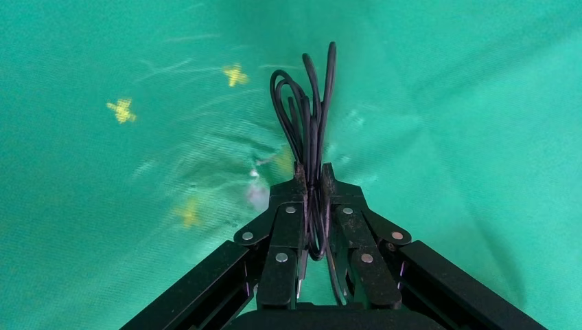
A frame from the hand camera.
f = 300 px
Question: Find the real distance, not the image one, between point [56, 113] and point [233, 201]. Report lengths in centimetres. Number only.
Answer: 10.6

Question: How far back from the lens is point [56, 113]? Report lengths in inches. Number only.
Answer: 6.3

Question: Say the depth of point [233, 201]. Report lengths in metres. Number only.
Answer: 0.174

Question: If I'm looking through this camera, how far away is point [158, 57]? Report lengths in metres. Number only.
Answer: 0.173

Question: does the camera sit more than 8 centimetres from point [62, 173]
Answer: yes

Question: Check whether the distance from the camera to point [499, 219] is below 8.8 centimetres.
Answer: no

